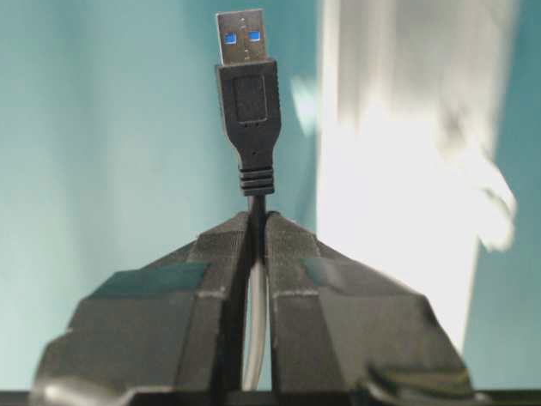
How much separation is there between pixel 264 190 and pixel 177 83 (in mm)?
85

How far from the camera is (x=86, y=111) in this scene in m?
0.227

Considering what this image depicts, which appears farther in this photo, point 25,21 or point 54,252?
point 54,252

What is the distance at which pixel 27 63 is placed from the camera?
0.708 feet

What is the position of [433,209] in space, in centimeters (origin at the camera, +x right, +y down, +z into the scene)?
(7.6, 0.3, 26.1)

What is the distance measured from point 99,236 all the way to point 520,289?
0.211 metres

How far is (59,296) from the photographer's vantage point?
27.8 cm

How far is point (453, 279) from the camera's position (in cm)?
28.1

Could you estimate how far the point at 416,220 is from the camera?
0.263 metres

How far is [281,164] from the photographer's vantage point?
24.1 centimetres

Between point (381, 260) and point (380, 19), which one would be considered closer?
point (380, 19)

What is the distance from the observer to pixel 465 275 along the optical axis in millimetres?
280

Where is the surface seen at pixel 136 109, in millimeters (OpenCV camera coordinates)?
(-54, -38, 227)

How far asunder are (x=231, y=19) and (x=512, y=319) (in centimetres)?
23.0

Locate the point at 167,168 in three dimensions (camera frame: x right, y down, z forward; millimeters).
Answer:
(-45, -15, 241)

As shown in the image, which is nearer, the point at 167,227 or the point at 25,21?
the point at 25,21

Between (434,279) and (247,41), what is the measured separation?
0.177 metres

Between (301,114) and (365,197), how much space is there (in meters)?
0.052

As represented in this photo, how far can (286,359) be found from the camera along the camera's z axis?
0.231 ft

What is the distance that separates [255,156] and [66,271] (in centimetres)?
15.5

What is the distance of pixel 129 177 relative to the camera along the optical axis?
243mm
